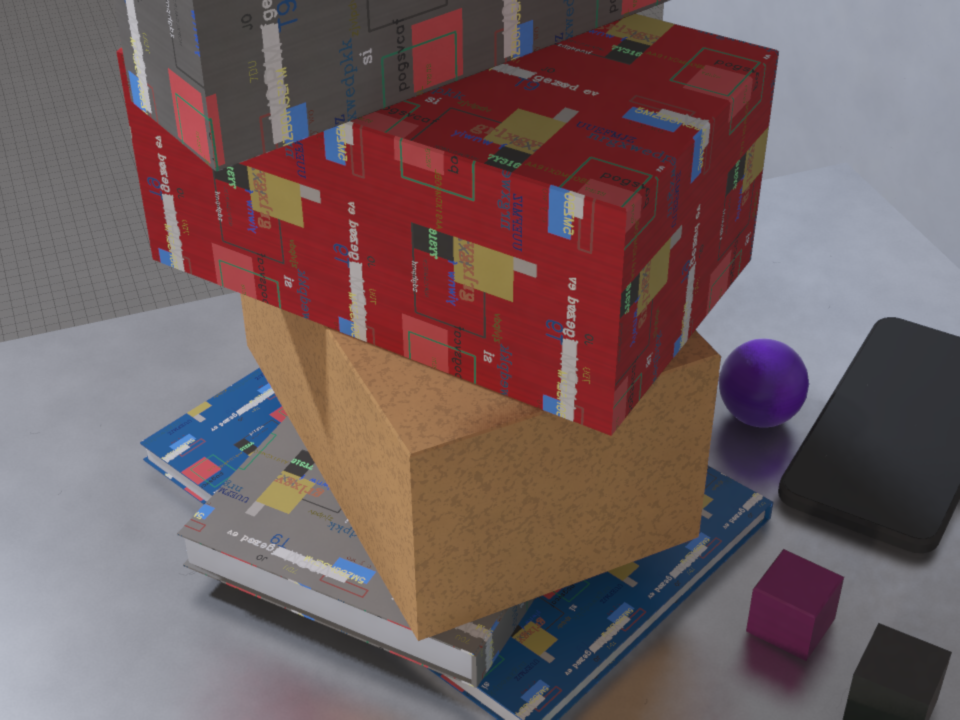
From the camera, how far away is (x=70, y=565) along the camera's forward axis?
61.0cm

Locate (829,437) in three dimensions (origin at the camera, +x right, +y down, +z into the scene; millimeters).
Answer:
(154, 34, 656)

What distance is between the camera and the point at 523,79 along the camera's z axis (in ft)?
1.615

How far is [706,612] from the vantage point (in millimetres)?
589

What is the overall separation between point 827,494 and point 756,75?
20.9 cm

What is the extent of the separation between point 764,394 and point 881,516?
7.2 centimetres

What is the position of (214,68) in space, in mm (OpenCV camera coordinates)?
(-76, -84, 428)

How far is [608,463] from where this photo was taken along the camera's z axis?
528mm

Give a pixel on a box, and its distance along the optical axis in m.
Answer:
[501,214], 0.458 m

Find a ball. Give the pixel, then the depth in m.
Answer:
(763, 382), 0.647 m

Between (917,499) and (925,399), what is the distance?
6.7cm

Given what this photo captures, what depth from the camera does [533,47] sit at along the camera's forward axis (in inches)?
19.87

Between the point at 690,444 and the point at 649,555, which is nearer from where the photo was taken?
the point at 690,444

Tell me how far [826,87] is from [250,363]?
0.632 m

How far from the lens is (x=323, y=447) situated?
1.936ft

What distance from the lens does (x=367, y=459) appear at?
532 mm

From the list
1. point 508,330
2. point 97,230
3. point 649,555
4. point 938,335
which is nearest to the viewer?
point 508,330

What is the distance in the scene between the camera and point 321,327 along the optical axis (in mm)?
539

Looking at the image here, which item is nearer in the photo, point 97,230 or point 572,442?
point 572,442
